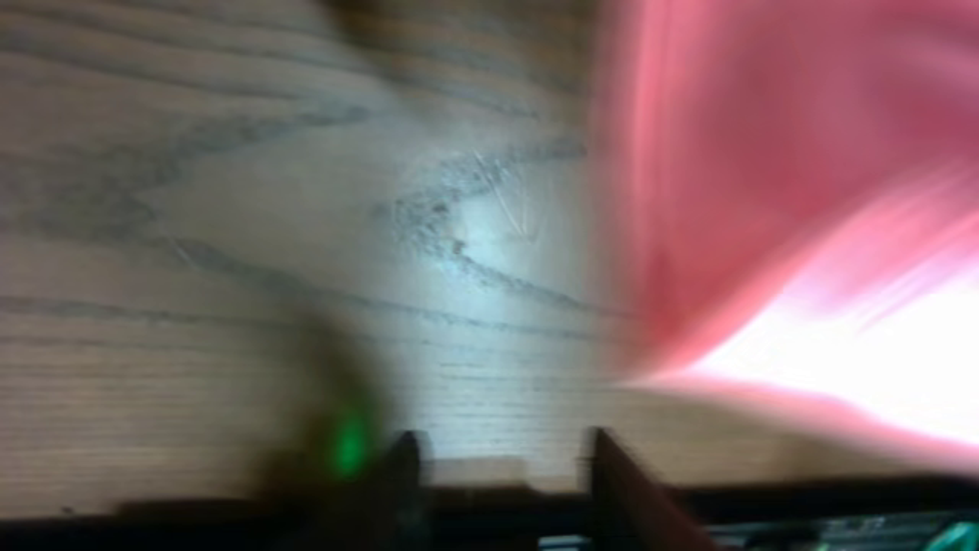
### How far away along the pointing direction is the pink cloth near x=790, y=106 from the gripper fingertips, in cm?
About 8.3 cm

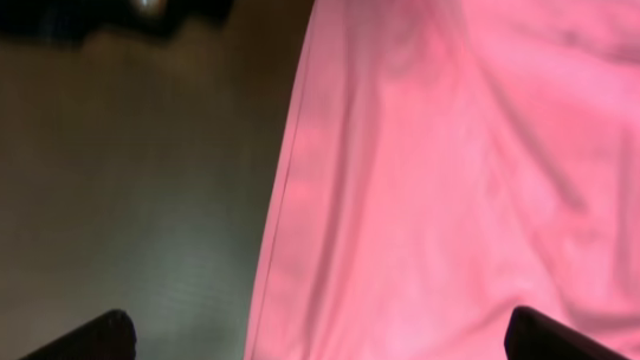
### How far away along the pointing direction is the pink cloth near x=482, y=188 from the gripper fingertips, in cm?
About 20.9 cm

